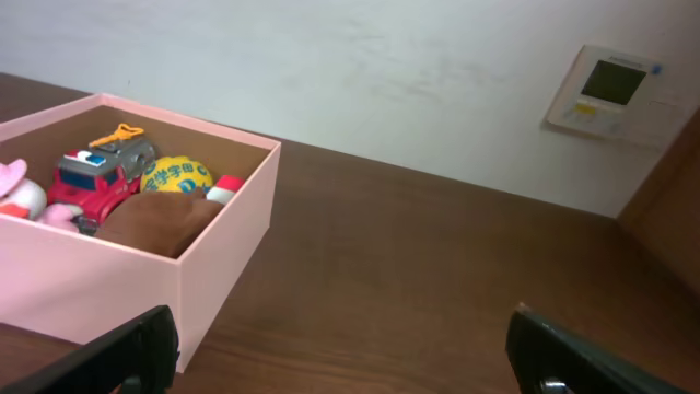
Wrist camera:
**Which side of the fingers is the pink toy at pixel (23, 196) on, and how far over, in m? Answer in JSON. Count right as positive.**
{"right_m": -0.216}

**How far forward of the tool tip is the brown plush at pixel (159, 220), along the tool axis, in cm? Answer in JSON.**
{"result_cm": 15.2}

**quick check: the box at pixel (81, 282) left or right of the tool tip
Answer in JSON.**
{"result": "left"}

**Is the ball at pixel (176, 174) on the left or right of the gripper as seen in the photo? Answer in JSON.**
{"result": "left"}

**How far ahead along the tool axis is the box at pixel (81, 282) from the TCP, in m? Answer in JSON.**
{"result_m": 0.092}

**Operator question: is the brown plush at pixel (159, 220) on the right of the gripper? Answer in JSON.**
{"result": false}

